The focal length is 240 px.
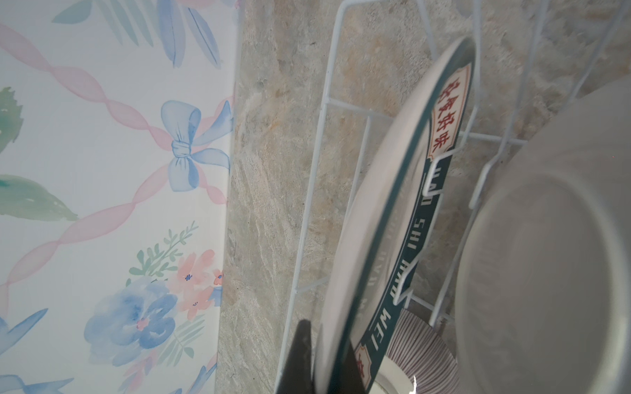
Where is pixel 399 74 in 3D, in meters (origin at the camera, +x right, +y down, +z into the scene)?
(0.085, -0.116, 0.240)

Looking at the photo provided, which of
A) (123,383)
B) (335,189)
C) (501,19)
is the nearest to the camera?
(501,19)

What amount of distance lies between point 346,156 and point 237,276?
0.323 m

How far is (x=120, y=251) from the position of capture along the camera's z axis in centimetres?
37.7

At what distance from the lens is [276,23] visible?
0.340 metres

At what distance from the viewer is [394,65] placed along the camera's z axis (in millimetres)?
243

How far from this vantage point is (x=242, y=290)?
458 millimetres

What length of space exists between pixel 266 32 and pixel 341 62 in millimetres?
151

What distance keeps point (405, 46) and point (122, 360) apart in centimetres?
62.6

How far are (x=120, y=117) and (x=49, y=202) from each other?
5.29 inches

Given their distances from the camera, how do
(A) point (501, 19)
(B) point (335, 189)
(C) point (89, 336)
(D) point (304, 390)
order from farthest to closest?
(C) point (89, 336)
(B) point (335, 189)
(A) point (501, 19)
(D) point (304, 390)

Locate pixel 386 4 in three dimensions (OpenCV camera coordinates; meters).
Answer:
(0.072, -0.184, 0.243)

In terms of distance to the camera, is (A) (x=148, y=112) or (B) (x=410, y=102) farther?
(A) (x=148, y=112)

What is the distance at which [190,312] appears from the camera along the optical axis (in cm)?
49.8

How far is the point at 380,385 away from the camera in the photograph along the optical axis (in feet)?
0.634

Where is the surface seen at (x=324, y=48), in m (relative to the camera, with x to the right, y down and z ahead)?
(0.011, -0.172, 0.294)

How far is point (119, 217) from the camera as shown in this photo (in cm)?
36.4

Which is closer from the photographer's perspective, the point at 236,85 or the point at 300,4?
the point at 300,4

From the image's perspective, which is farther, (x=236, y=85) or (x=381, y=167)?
(x=236, y=85)

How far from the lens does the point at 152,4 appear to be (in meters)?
0.329

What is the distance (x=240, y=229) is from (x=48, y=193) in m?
0.255

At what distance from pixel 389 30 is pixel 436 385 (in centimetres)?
31.0

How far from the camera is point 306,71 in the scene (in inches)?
12.39
